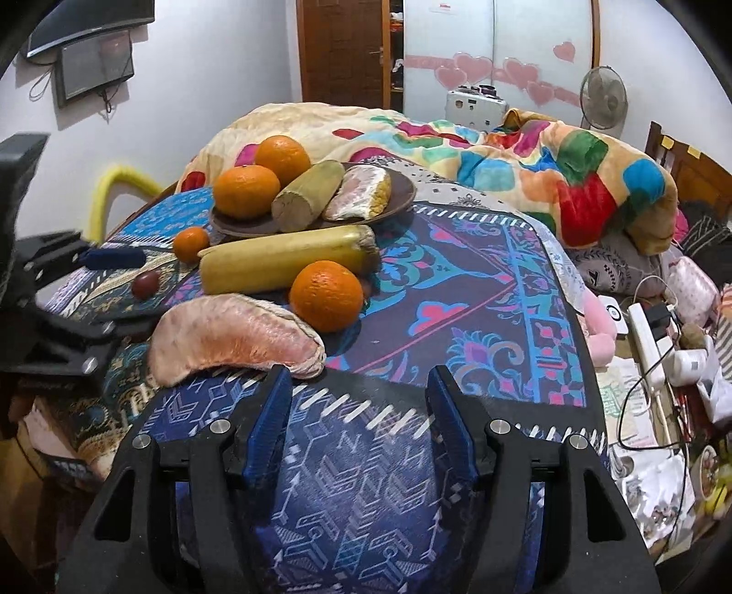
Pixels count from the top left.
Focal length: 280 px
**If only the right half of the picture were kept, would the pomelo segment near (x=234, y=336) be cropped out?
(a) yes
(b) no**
a

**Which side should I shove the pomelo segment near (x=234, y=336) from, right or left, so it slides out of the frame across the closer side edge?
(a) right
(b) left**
a

